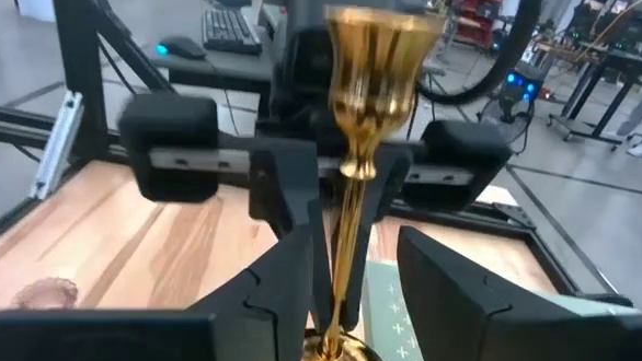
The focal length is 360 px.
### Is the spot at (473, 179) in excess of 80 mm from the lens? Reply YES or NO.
YES.

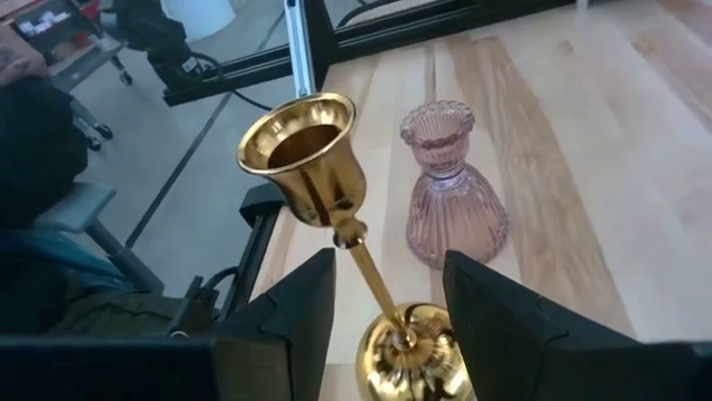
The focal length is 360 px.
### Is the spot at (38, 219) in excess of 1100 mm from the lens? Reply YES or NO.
NO.

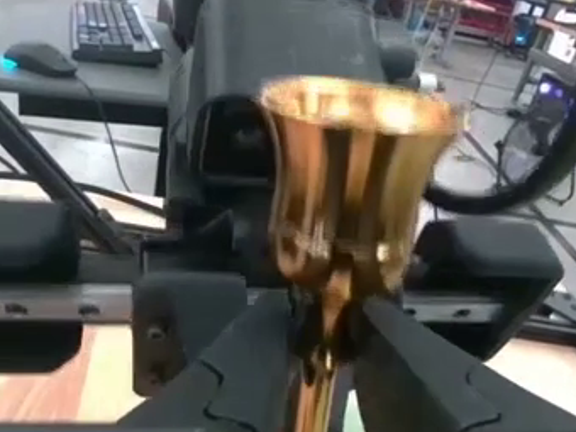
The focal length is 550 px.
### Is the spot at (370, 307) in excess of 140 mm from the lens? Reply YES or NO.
NO.

